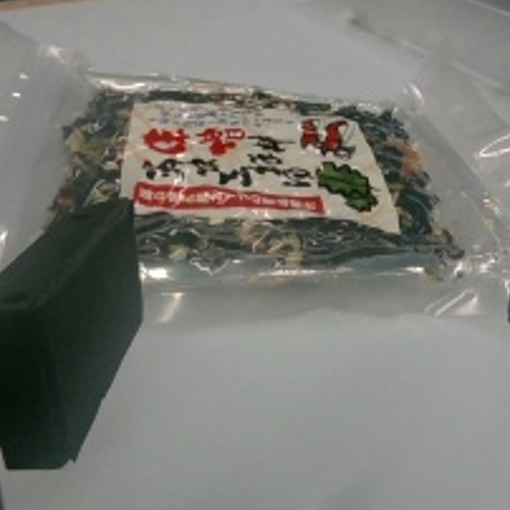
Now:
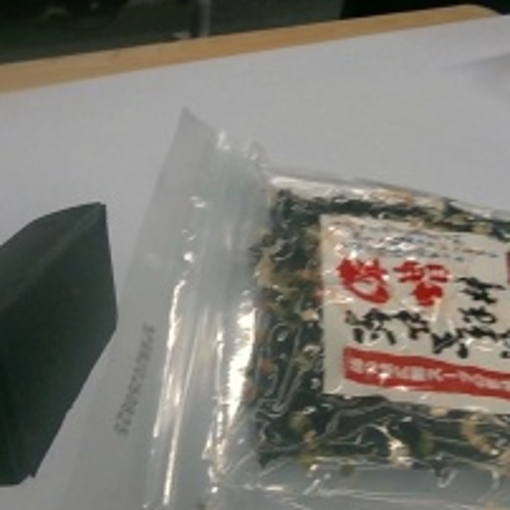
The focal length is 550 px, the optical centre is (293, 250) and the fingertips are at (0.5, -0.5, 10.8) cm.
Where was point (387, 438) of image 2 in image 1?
[167, 241]
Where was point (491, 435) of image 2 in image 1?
[261, 233]
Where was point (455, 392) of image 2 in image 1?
[234, 207]
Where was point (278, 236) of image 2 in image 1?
[92, 118]
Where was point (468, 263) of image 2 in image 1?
[265, 127]
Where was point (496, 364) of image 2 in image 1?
[275, 189]
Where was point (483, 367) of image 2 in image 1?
[263, 191]
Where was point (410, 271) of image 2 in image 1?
[210, 134]
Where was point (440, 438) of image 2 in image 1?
[215, 237]
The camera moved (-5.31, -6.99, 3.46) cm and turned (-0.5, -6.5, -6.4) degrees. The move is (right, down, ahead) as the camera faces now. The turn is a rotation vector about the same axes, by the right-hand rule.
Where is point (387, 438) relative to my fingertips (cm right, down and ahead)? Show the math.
In image 1: (167, 241)
Lens distortion: small
Corrected for the turn = (167, 241) rotated by (0.5, 6.5, 6.4) degrees = (233, 226)
Shift in y = 226 − 438 = -212 px
Pixels from centre = 226 − 250 = -24 px
Depth = (focal length × move down − pixels from centre × move ahead) / shift = (550 × (-6.99) − (-24) × 3.46) / (-212) = (-3844.5 − (-83.04)) / (-212) = -3761.46 / (-212) = 17.7 cm
Right of the camera = (x − centre x) × depth / focal length = (387 − 293) × 17.7 / 550 = 3.0 cm
Down from the camera = (y − centre y) × depth / focal length = (438 − 250) × 17.7 / 550 = 6.1 cm
Offset = (right, down, depth) − fingertips = (3.0, 6.1, 17.7) − (0.5, -0.5, 10.8) = (2.5, 6.6, 6.9) cm
Is that point where the fingertips would close? no
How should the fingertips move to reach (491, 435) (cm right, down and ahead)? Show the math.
In image 1: (261, 233)
Lens distortion: small
Corrected for the turn = (261, 233) rotated by (0.5, 6.5, 6.4) degrees = (326, 228)
Shift in y = 228 − 435 = -207 px
Pixels from centre = 228 − 250 = -22 px
Depth = (focal length × move down − pixels from centre × move ahead) / shift = (550 × (-6.99) − (-22) × 3.46) / (-207) = (-3844.5 − (-76.12)) / (-207) = -3768.38 / (-207) = 18.2 cm
Right of the camera = (x − centre x) × depth / focal length = (491 − 293) × 18.2 / 550 = 6.6 cm
Down from the camera = (y − centre y) × depth / focal length = (435 − 250) × 18.2 / 550 = 6.1 cm
Offset = (right, down, depth) − fingertips = (6.6, 6.1, 18.2) − (0.5, -0.5, 10.8) = (6.1, 6.6, 7.4) cm
Is that point where the fingertips would close? no
